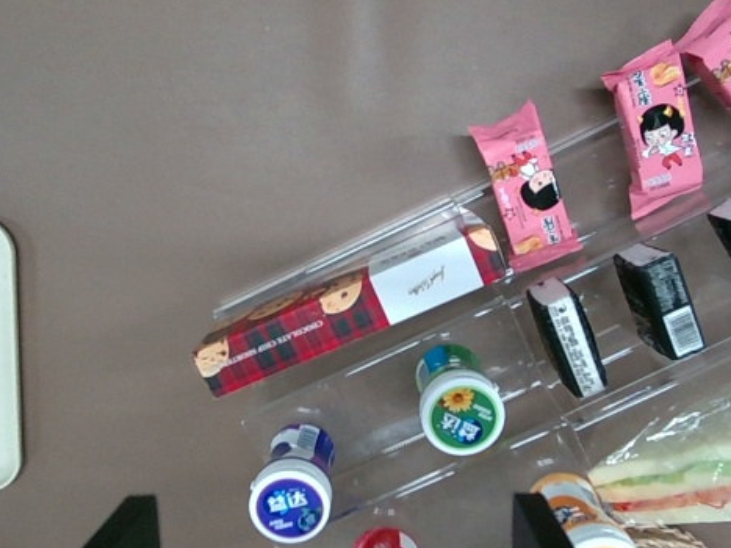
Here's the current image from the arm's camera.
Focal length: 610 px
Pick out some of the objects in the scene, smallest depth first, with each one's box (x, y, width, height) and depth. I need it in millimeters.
- small black box: [614, 244, 90, 116]; 401 mm
- small black box: [526, 279, 81, 119]; 409 mm
- red plaid cookie box: [193, 222, 313, 174]; 442 mm
- pink snack packet: [601, 41, 102, 178]; 456 mm
- pink snack packet: [470, 100, 112, 171]; 461 mm

